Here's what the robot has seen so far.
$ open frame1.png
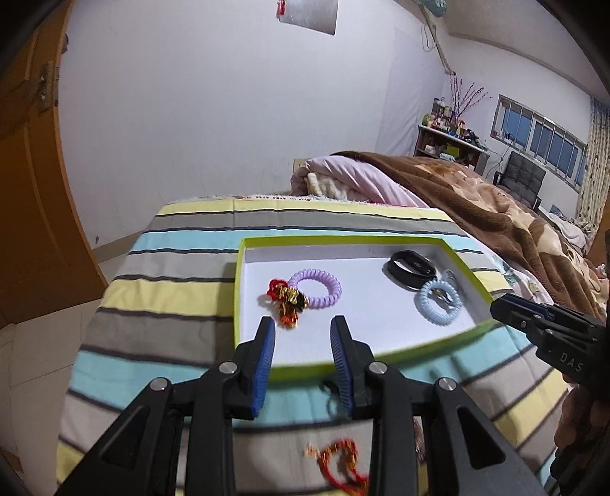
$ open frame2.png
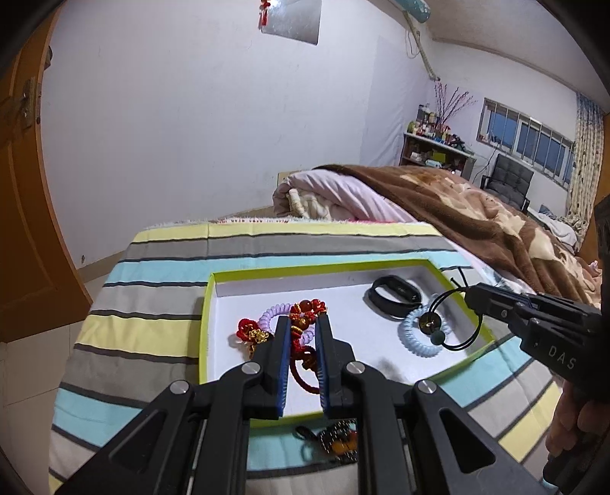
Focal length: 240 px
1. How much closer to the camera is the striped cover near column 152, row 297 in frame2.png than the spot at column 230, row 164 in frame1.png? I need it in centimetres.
92.7 centimetres
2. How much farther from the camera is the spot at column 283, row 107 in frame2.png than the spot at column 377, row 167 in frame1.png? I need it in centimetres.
49.5 centimetres
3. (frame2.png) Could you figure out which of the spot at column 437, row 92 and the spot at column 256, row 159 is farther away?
the spot at column 437, row 92
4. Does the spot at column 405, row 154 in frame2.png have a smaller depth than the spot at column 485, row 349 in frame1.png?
no
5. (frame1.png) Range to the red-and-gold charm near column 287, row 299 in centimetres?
20.5 centimetres
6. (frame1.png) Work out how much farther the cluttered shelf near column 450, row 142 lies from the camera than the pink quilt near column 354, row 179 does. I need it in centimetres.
121.4 centimetres
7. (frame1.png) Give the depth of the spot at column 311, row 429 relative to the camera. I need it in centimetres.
13.6 centimetres
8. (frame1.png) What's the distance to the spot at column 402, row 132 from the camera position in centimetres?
178.7 centimetres
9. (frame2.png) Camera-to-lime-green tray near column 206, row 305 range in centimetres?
19.6 centimetres
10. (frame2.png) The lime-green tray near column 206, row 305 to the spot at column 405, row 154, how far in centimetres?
248.9 centimetres
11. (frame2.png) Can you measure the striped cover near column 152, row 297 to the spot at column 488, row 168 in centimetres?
277.4 centimetres
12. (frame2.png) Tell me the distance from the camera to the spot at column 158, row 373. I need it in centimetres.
16.1 centimetres
